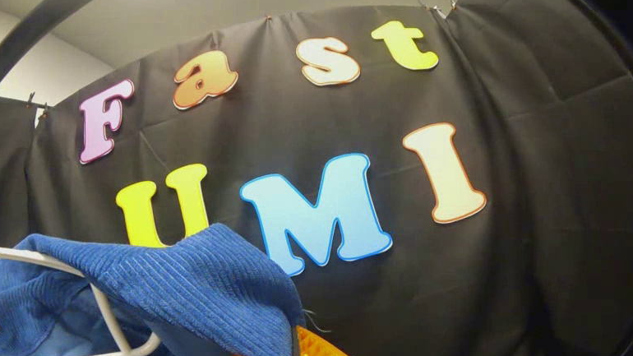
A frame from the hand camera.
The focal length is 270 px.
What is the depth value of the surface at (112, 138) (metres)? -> Its depth is about 0.703 metres.
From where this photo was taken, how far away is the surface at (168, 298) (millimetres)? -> Around 87 millimetres.
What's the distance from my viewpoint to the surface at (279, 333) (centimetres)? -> Maybe 10.4 centimetres.
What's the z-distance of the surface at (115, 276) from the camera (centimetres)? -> It's roughly 8.3 centimetres from the lens.
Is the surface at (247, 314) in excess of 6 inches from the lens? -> no
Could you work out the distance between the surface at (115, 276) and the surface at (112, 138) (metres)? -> Estimated: 0.899 metres.
